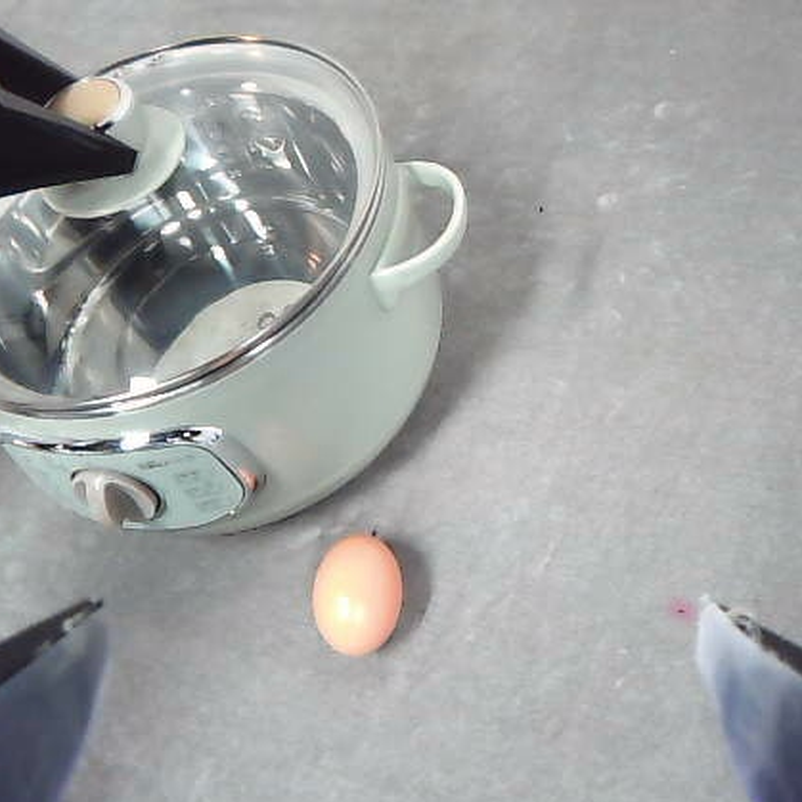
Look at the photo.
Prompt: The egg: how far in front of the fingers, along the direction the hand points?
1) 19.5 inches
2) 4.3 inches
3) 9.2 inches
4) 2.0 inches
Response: 3

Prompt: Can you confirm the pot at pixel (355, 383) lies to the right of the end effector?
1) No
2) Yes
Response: 1

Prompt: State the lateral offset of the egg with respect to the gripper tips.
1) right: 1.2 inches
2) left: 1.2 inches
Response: 2

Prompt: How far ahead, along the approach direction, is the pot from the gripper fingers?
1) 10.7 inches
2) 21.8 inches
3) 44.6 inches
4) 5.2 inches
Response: 1

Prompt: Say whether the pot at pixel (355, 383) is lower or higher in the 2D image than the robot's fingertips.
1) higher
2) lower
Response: 1

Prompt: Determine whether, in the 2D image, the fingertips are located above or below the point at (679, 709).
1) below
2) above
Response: 2

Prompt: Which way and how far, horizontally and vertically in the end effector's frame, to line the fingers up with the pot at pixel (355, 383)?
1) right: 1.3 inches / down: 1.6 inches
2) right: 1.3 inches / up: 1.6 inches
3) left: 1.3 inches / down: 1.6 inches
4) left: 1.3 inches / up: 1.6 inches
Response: 3

